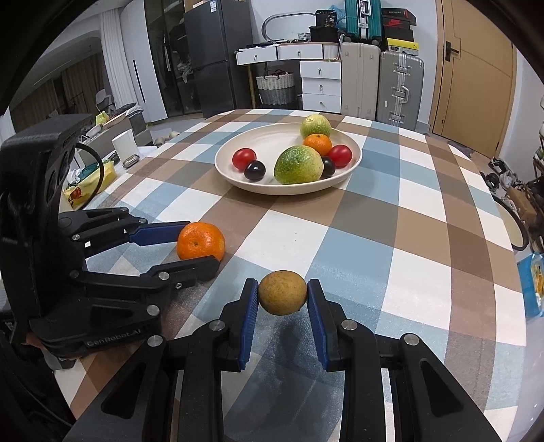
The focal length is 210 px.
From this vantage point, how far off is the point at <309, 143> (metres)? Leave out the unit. 0.255
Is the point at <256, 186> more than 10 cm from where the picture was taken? yes
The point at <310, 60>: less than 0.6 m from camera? no
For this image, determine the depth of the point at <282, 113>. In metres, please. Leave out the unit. 0.464
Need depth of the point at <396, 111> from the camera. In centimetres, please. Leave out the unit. 123.2
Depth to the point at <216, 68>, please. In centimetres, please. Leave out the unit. 152.7
